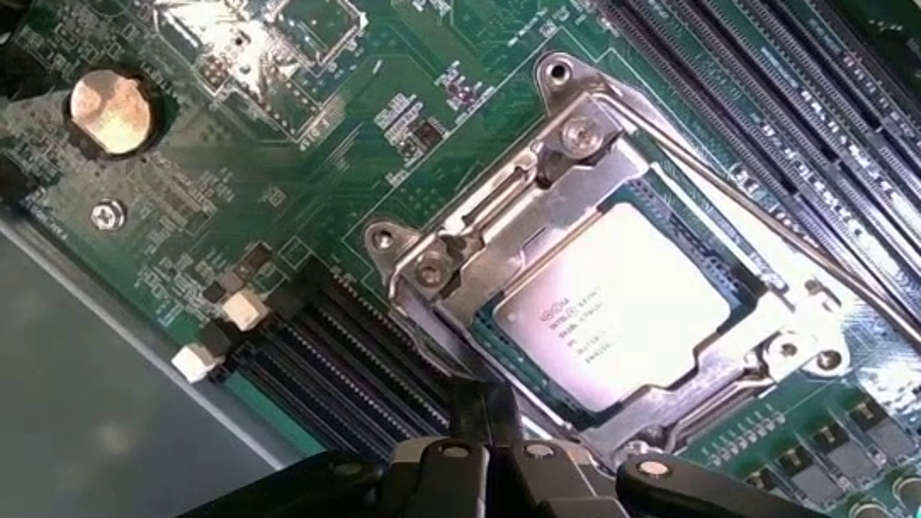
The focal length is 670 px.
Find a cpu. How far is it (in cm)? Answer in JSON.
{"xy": [636, 308], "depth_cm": 15.3}
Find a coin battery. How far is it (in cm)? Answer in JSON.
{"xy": [113, 112], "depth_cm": 15.5}
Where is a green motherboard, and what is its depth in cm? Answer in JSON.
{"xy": [381, 2], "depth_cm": 14.6}
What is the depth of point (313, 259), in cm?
16.5
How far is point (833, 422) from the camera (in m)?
0.165
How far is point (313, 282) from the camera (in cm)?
15.8
